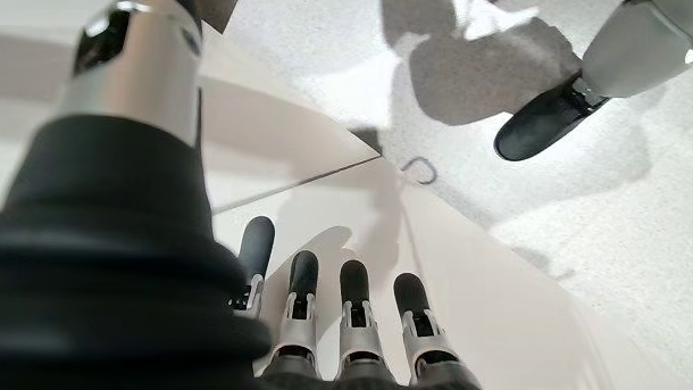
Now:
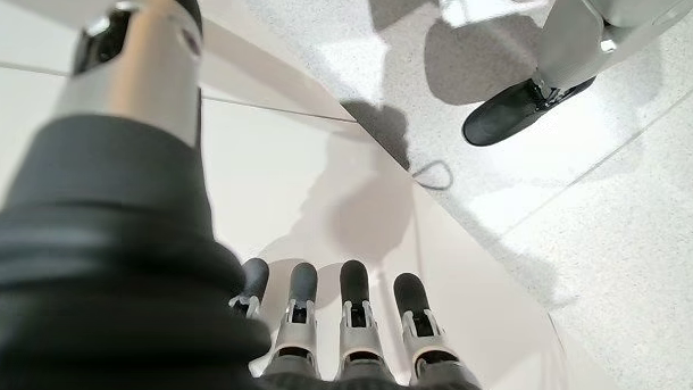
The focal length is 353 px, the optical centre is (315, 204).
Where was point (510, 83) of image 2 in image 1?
[541, 90]
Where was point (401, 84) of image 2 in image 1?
[418, 106]
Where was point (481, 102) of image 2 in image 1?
[510, 114]
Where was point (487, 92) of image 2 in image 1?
[517, 102]
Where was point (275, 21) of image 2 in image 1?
[271, 58]
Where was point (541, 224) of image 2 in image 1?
[598, 235]
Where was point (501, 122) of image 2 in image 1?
[538, 132]
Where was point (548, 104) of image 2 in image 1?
[592, 109]
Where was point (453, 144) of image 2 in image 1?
[486, 162]
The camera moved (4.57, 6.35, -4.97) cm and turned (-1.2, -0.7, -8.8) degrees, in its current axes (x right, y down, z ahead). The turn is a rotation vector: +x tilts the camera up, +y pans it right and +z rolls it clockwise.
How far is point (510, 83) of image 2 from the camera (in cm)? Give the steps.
Match in image 1: (541, 90)
Lens distortion: too large to triangulate
Estimated depth: about 54.7 cm
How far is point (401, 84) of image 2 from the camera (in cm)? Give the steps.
Match in image 1: (418, 106)
Lens distortion: small
Corrected for the turn = (418, 106) rotated by (1.2, 0.7, 8.8) degrees = (438, 115)
Shift in x = 438 - 401 = 37 px
Pixels from centre = 438 - 315 = 123 px
Depth = (focal length * move right - pixels from centre * move ahead) / shift = (353 * 4.57 - 123 * (-4.97)) / 37 = (1613.21 - (-611.31)) / 37 = 2224.52 / 37 = 60.1 cm
